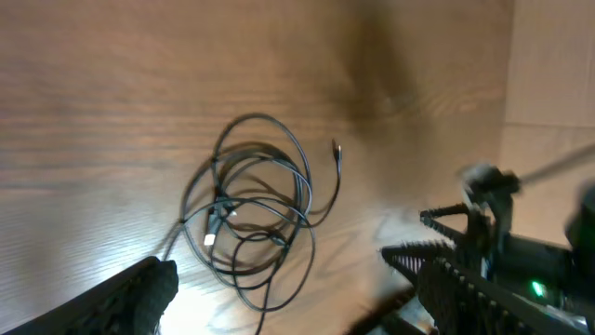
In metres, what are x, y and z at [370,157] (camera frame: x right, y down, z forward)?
(0.125, -0.017, 0.535)

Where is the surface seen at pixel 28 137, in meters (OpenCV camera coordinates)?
(-0.238, -0.027, 0.262)

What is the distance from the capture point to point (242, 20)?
14.26 inches

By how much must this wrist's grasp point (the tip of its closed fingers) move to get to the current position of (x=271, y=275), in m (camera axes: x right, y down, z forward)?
(-0.040, 0.125, 0.348)

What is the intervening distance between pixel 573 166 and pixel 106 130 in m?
0.99

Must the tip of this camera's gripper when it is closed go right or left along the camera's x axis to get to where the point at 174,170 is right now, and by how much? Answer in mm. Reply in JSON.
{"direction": "left", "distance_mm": 140}

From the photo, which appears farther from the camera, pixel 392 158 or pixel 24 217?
pixel 392 158

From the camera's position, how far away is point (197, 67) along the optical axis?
33.9cm

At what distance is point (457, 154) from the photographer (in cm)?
72.2

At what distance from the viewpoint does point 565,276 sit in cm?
25.3

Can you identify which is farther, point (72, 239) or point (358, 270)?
point (358, 270)

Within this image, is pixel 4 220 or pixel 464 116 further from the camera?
pixel 464 116

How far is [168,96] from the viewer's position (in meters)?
0.33

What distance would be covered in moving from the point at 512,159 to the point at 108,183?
0.98 m

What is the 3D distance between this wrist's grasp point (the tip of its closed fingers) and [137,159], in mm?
282

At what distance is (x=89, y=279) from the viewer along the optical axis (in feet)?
1.00

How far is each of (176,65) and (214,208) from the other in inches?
6.72

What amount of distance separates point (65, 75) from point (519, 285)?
0.46 metres

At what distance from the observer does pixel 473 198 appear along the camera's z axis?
0.29m

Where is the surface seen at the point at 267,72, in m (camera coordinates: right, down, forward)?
(-0.042, -0.123, 0.391)

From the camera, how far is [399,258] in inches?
12.77

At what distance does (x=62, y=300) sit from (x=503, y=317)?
1.223 feet

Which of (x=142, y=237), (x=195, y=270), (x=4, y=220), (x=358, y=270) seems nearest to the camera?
(x=4, y=220)

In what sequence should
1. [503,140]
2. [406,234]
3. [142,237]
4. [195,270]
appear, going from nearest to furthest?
[142,237], [195,270], [406,234], [503,140]

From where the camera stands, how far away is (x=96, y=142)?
29.2 centimetres

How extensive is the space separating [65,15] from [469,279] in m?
0.35

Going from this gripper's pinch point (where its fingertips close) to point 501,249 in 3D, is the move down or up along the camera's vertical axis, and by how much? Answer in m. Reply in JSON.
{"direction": "down", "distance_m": 0.045}
